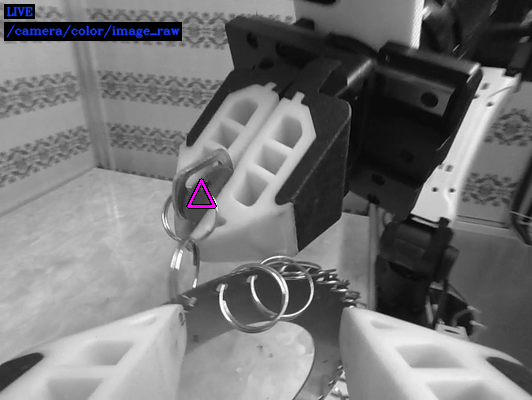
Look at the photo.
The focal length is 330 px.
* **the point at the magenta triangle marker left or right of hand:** left
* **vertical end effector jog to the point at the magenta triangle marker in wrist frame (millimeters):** up: 28
